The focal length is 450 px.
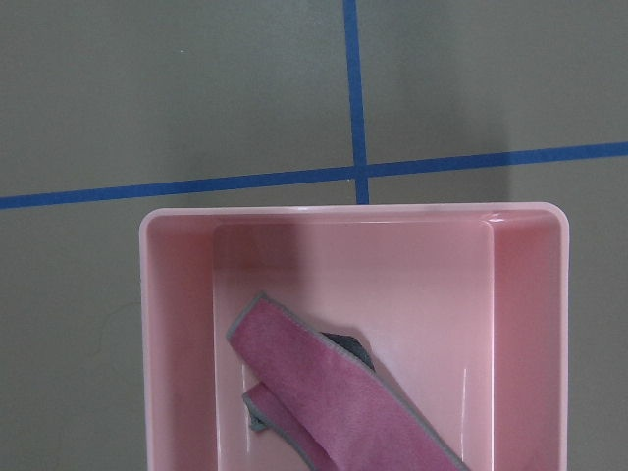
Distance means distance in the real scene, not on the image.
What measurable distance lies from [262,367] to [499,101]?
27.1 centimetres

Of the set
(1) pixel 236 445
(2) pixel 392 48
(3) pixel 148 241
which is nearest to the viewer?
(3) pixel 148 241

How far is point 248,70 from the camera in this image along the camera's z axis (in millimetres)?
360

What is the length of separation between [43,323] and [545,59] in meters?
0.458

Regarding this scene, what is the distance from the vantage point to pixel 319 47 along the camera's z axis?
0.353 m

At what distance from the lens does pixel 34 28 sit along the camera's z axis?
378mm

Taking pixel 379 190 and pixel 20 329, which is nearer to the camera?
pixel 379 190

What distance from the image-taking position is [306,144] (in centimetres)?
35.8

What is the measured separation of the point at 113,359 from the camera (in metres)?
0.386

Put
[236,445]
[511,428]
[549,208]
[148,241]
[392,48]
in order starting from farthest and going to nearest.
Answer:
[236,445]
[392,48]
[511,428]
[148,241]
[549,208]

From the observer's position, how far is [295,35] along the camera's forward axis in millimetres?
355

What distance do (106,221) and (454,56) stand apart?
0.308 metres

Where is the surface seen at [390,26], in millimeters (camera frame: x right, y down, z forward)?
(57, -159, 347)

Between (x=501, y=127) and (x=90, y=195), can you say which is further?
(x=90, y=195)

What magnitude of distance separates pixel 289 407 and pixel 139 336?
0.464 feet

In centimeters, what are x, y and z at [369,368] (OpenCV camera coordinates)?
(4.1, 10.2, 34.4)

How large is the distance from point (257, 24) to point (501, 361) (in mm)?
321

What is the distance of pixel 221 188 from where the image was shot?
14.48 inches

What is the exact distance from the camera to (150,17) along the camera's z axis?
36.6 cm

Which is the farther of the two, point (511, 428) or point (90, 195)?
point (90, 195)

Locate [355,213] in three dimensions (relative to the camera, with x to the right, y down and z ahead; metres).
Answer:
(0.023, -0.012, 0.257)

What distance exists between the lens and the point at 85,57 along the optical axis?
0.374 meters

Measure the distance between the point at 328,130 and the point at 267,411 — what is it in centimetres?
22.4
